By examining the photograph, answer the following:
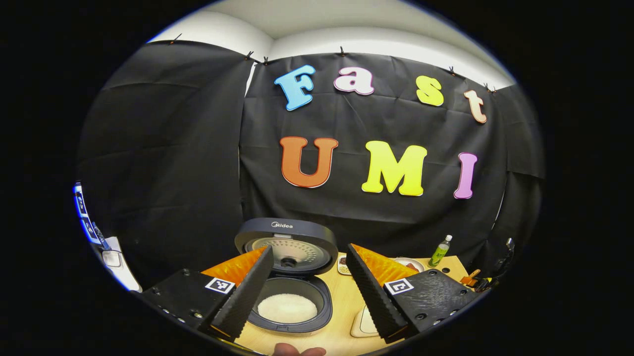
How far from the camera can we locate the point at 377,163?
0.744m

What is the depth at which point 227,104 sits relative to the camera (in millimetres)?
701

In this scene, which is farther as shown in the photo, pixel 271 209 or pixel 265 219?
pixel 271 209

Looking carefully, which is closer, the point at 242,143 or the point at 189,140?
the point at 189,140

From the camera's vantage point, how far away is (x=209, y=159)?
2.302 feet

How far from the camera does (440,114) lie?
59.4cm

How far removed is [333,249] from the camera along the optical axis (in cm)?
26.8

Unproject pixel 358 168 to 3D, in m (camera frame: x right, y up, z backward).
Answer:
(0.210, 0.071, -0.770)

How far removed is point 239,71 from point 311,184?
3.081 ft

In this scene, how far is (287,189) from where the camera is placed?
2.811ft

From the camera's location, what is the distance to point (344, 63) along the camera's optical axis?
673 mm

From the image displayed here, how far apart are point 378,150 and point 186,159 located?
974mm

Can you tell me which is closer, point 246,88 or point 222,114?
point 222,114

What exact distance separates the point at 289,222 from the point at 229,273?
0.564ft

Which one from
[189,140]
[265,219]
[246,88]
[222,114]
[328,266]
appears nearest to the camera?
[265,219]

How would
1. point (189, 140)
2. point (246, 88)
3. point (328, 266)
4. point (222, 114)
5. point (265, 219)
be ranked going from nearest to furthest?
point (265, 219) → point (328, 266) → point (189, 140) → point (222, 114) → point (246, 88)

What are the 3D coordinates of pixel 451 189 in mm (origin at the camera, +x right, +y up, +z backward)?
(722, -50, -613)

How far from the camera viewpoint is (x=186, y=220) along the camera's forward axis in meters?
0.614

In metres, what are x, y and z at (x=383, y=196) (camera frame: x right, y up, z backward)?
(0.341, -0.091, -0.756)

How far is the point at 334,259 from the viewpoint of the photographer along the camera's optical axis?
299mm

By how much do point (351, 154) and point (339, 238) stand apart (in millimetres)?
520

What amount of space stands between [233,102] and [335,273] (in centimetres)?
113.1

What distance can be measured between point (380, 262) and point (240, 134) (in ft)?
3.230
